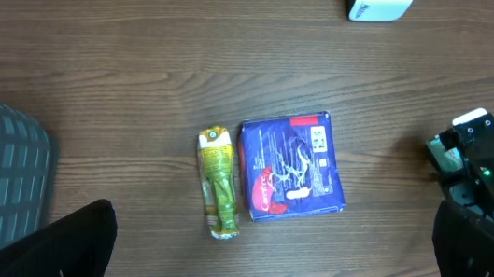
the grey basket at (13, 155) left/right of gripper:
Left
forward gap from fingertips along the tool axis to the grey basket:
189mm
